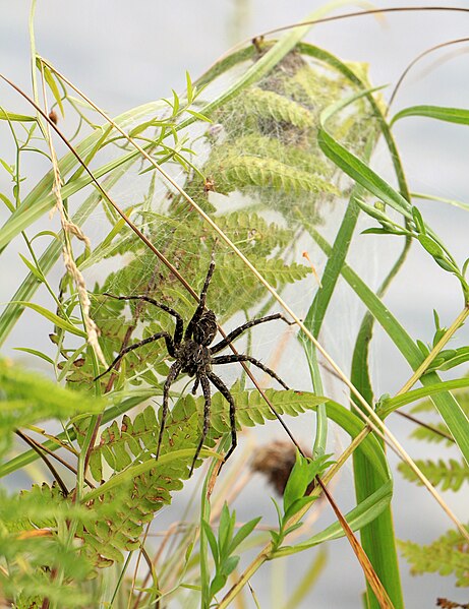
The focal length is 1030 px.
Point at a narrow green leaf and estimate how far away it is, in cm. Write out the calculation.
Location: (351, 519)
Opposite edges: (276, 556), (392, 494)
Size in pixels = sqrt((392 - 276)**2 + (556 - 494)**2) = 132 px
True size ~ 4.5 cm
Depth = focal length * true size / size in pixels = 1030 * 4.5 / 132 = 35.1 cm
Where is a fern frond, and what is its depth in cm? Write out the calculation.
Location: (173, 473)
Opposite edges: (79, 534), (295, 391)
Size in pixels = sqrt((295 - 79)**2 + (534 - 391)**2) = 259 px
True size ~ 8.3 cm
Depth = focal length * true size / size in pixels = 1030 * 8.3 / 259 = 33.0 cm
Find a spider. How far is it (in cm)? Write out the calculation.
Location: (198, 357)
Opposite edges: (211, 261), (223, 461)
Size in pixels = sqrt((223 - 211)**2 + (461 - 261)**2) = 200 px
True size ~ 7.4 cm
Depth = focal length * true size / size in pixels = 1030 * 7.4 / 200 = 38.1 cm
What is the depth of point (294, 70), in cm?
55.5
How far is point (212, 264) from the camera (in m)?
0.379
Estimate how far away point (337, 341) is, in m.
0.518
